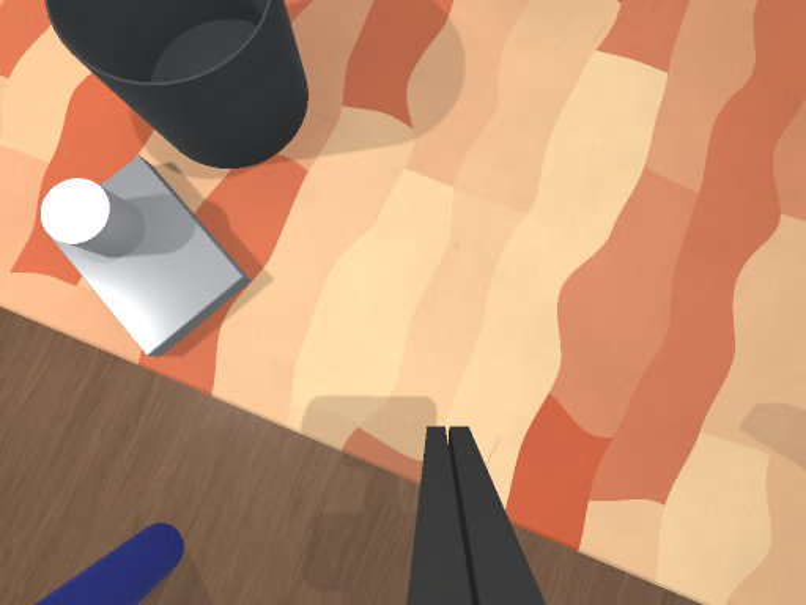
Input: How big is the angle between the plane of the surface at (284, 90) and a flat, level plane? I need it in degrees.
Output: around 89°
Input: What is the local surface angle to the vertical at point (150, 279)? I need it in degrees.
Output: around 90°
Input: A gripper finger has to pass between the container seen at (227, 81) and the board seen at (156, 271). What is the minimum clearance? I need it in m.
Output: around 0.015 meters
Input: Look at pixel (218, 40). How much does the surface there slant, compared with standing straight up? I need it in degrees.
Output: around 90°
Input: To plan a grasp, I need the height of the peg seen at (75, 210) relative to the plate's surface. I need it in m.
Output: around 0.027 meters
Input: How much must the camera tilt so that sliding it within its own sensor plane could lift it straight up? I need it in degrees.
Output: around 83°
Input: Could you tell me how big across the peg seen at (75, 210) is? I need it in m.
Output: around 0.029 meters
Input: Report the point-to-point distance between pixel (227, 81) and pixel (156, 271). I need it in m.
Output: around 0.098 meters
